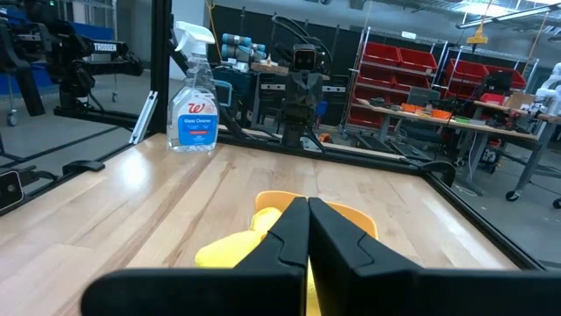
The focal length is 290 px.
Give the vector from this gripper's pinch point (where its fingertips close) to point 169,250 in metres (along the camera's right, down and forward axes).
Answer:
(-0.147, 0.092, 0.230)

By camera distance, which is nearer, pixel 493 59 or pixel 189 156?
pixel 189 156

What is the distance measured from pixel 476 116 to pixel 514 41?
1.822 m

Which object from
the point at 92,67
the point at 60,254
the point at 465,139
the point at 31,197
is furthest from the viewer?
the point at 465,139

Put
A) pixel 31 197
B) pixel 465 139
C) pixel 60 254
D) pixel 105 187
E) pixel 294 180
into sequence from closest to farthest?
1. pixel 60 254
2. pixel 31 197
3. pixel 105 187
4. pixel 294 180
5. pixel 465 139

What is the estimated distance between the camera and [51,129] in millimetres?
2916

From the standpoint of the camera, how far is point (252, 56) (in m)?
2.722

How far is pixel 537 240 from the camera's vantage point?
7.424 feet

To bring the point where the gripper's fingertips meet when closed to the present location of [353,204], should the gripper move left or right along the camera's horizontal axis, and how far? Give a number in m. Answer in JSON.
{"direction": "right", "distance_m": 0.123}

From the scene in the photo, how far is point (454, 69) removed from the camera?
4.007 m

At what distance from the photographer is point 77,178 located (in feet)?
1.513

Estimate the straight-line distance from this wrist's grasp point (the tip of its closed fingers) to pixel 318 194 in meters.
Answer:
0.449

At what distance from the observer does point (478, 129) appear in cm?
282.5

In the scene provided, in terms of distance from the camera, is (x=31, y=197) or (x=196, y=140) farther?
(x=196, y=140)

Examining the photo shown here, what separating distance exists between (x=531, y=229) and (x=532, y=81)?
2872mm

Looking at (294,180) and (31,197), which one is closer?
(31,197)

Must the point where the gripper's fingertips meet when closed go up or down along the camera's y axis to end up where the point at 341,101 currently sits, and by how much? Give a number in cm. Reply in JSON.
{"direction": "up", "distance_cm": 14.3}

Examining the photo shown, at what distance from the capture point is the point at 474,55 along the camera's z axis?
4201 millimetres

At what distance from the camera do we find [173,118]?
2.045 ft

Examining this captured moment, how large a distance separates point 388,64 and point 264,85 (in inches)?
147.06

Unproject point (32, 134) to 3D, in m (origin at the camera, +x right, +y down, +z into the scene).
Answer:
(-2.428, -0.235, 2.719)

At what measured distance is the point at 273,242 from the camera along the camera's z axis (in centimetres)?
6.9

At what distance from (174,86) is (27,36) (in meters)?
0.286

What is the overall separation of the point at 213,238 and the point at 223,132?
0.436m

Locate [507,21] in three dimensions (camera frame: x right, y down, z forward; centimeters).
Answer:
(338.3, -206.5, 421.8)

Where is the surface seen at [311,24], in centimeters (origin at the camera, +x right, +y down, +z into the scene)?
(44.4, -209.0, 437.9)

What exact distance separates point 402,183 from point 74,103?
86.9 cm
